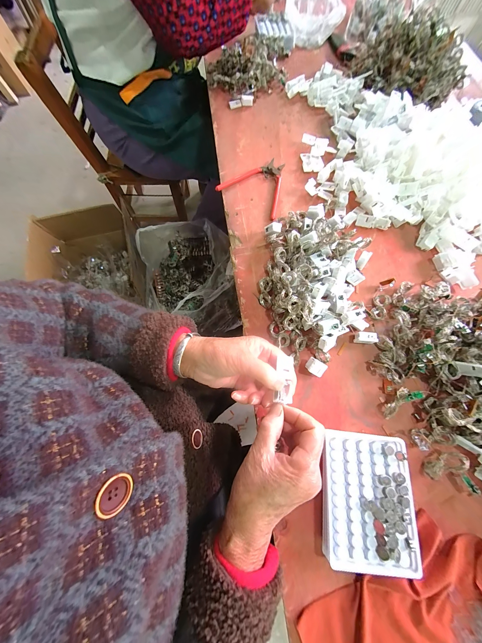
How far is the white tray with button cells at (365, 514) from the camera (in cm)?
25.6
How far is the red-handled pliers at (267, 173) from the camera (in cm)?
42.7
